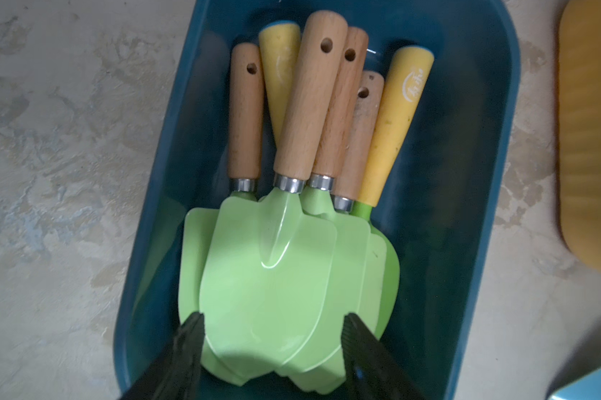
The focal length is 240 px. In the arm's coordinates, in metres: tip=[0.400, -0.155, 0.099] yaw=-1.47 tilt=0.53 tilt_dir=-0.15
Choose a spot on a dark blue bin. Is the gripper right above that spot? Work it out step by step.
Dark blue bin: at (465, 129)
Where the gripper would land: (267, 285)
Offset right in the picture ≈ 0.116 m
Offset up in the picture ≈ 0.085 m
Picture right, in the arm's axes = (cos(yaw), sin(yaw)) = (cos(-1.47), sin(-1.47)) = (0.101, -0.995)
Picture up, in the arm's axes = (-sin(yaw), cos(yaw)) = (0.995, 0.101)
Move = offset right × picture right + offset up × picture up = 0.116 × (0.101, -0.995) + 0.085 × (0.995, 0.101) = (0.096, -0.107) m
Goal = tip + move = (0.400, -0.155) + (0.096, -0.107) = (0.496, -0.262) m
Length of the move = √(0.096² + (-0.107)²) = 0.144 m
Lined up (within 0.02 m)? 0.144 ≥ 0.02, so no
